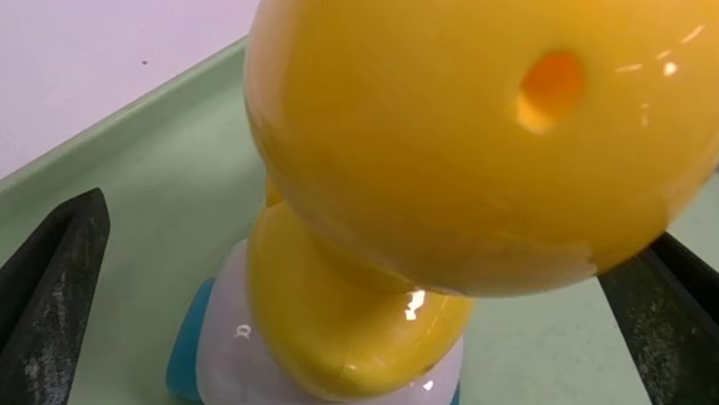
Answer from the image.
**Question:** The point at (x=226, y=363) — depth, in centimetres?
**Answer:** 11.0cm

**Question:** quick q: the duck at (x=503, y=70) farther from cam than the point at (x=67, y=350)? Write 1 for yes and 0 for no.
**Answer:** 0

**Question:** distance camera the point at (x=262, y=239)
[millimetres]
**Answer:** 108mm

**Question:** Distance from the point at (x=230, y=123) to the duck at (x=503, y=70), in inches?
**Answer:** 5.2in

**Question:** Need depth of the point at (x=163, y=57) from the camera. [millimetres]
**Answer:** 180mm

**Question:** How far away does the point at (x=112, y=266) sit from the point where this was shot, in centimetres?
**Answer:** 14.6cm

